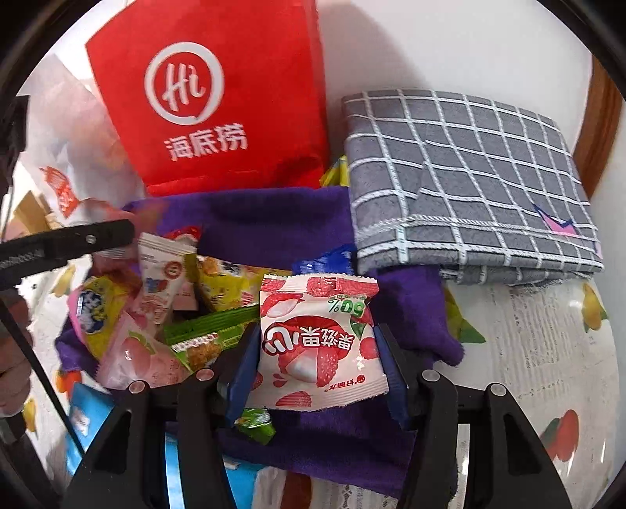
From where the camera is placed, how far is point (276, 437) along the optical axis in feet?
0.399

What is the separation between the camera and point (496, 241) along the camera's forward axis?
5.61 inches

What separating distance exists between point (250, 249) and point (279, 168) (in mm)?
82

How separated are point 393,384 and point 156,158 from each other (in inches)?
11.52

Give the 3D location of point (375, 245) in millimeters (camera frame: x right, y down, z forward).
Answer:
(38, -14, 156)

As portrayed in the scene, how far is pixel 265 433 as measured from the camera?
0.389 feet

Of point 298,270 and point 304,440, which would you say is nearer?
point 304,440

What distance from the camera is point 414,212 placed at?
15.5 centimetres

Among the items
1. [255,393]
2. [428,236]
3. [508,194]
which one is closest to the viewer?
[255,393]

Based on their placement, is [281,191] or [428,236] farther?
[281,191]

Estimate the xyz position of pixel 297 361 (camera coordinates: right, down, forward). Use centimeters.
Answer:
(-0.9, 4.1, 9.9)

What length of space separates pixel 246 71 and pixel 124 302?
201 mm

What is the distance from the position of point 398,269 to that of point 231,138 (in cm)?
18.1

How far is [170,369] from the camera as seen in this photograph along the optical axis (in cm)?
11.7

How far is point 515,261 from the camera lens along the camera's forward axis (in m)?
0.137

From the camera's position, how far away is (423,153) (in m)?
0.192

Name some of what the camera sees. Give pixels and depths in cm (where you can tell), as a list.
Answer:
- green bar wrapper (207, 333)
- white lychee-printed snack packet (319, 345): 10.2 cm
- folded grey checked cloth (469, 184): 17.2 cm

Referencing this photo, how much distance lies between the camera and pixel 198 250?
22.3 centimetres
